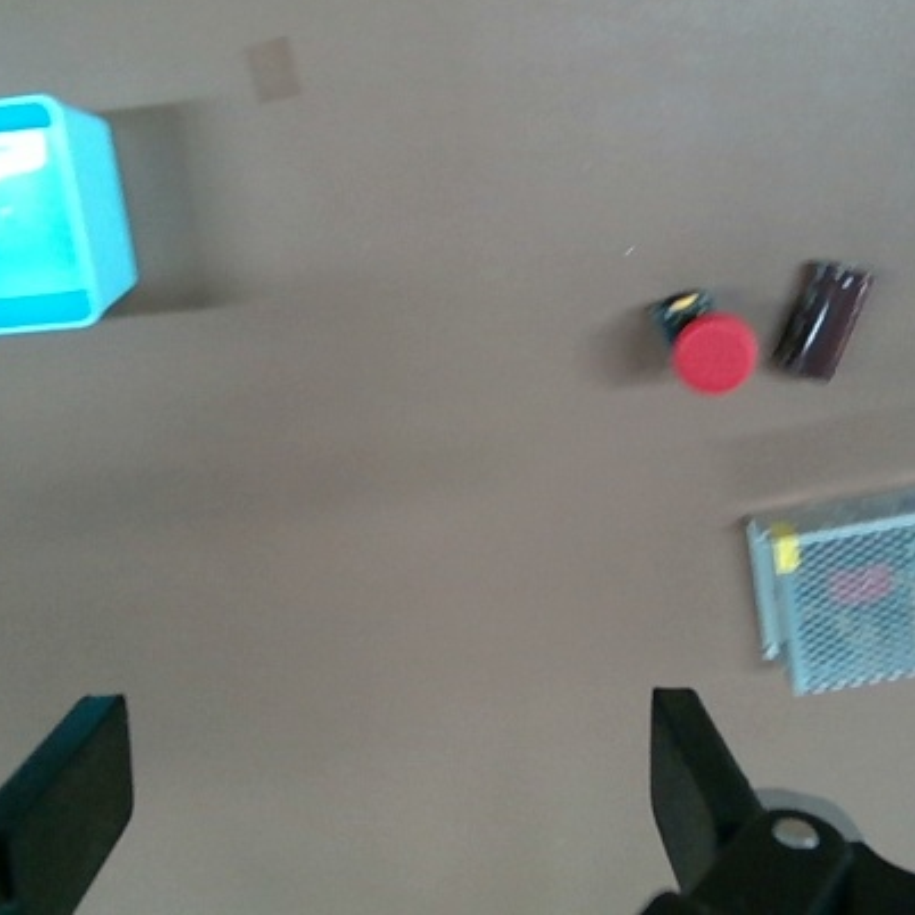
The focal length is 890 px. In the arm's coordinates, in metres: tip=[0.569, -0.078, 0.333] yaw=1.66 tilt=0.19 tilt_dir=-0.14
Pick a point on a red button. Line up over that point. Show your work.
Red button: pixel (713, 356)
Spot straight below the gripper: (456, 327)
Offset right in the image ≈ 0.123 m
Offset up in the image ≈ 0.000 m
Image right, in the arm's axes = (cos(yaw), sin(yaw)) = (cos(1.66), sin(1.66)) = (-0.089, 0.996)
Image up, in the arm's axes = (-sin(yaw), cos(yaw)) = (-0.996, -0.089)
Move = offset right × image right + offset up × image up = 0.123 × (-0.089, 0.996) + 0.000 × (-0.996, -0.089) = (-0.011, 0.123) m
Goal = tip + move = (0.569, -0.078) + (-0.011, 0.123) = (0.558, 0.045) m
Distance to move = √((-0.011)² + 0.123²) = 0.123 m
Lined up already (within 0.02 m)? 0.123 ≥ 0.02, so no
